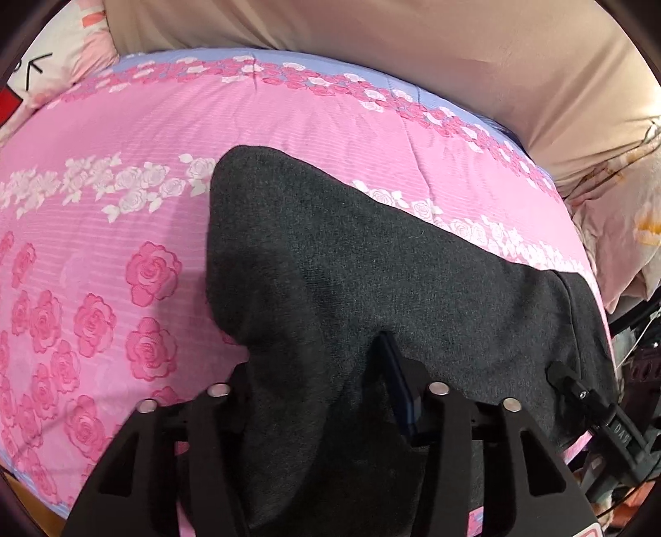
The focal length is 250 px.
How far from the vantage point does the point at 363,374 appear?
0.11m

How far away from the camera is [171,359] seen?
104mm

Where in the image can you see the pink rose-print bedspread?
(124, 136)

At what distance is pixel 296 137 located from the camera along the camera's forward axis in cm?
20.6

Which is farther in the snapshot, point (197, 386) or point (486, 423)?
point (197, 386)

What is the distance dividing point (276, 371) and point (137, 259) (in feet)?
0.35

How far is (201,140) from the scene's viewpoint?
0.571 feet

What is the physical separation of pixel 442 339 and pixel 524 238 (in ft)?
0.78

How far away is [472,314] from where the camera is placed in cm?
15.3

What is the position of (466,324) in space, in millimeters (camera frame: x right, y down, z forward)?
(88, 30, 148)

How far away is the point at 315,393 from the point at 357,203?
0.11 m

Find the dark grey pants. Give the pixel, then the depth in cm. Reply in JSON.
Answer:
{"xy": [351, 281], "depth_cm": 12.8}

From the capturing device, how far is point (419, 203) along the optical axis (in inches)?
8.27

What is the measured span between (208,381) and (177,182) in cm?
13.5

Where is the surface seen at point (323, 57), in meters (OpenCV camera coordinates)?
(-0.015, -0.418, 0.353)

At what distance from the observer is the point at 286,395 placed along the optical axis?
85mm

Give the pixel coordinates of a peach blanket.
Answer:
(620, 207)

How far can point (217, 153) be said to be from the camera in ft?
0.56

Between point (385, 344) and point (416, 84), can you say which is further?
point (416, 84)

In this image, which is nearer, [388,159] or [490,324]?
[490,324]
